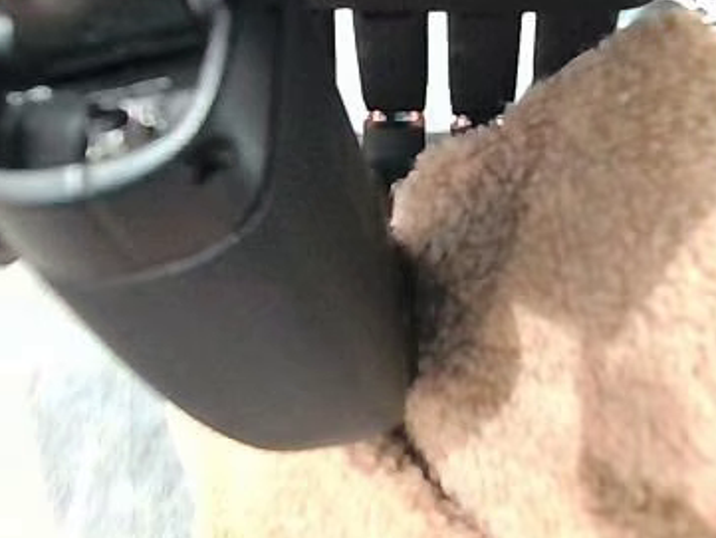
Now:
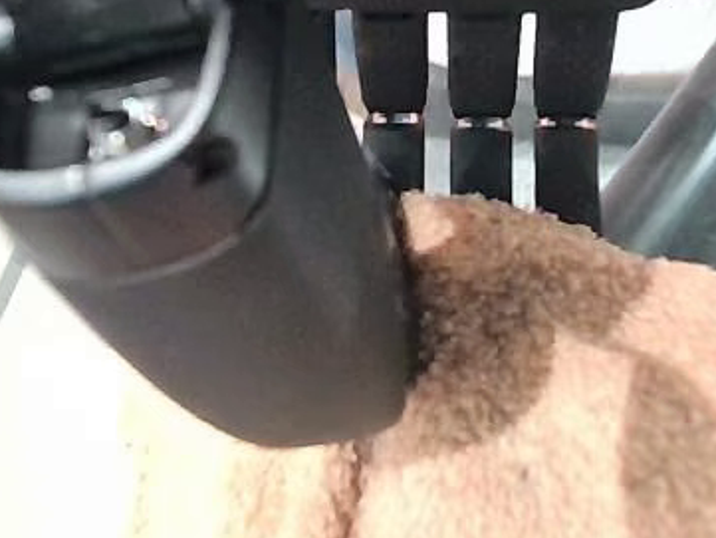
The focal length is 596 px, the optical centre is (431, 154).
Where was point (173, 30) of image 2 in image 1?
on the gripper
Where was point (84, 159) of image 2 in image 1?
on the gripper
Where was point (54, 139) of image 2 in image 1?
on the gripper
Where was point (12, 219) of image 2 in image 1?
on the gripper
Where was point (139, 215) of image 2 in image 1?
on the gripper
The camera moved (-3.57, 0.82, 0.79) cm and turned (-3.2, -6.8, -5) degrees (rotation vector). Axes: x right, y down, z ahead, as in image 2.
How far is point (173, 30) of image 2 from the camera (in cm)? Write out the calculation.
Same point in image 1: it moves with the camera, so can't triangulate
Estimated depth ~ 5.8 cm
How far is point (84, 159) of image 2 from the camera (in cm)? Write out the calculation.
Same point in image 1: it moves with the camera, so can't triangulate
Estimated depth ~ 5.3 cm
